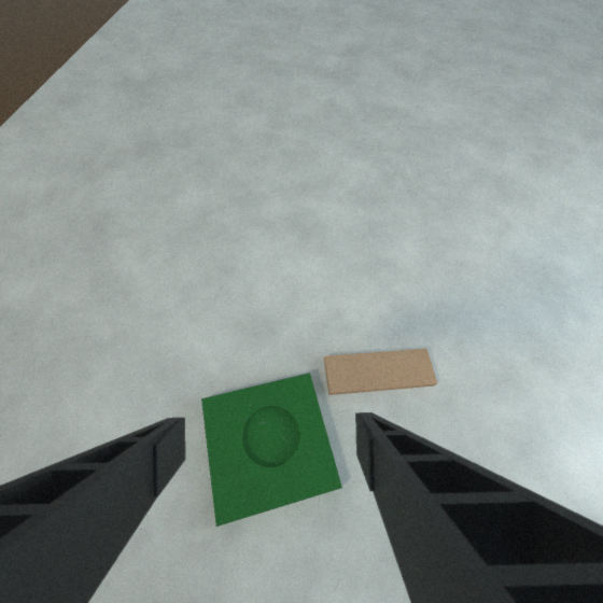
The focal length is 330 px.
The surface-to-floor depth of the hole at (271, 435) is 0.5 cm.
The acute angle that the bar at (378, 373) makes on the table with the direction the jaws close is 4°.
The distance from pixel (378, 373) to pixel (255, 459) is 12.8 cm.
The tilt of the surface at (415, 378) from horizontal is 0°.
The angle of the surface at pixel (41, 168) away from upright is 90°.
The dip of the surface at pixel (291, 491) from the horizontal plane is 0°.
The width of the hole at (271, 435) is 4.6 cm.
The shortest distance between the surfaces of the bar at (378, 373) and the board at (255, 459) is 1.2 cm.
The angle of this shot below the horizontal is 60°.
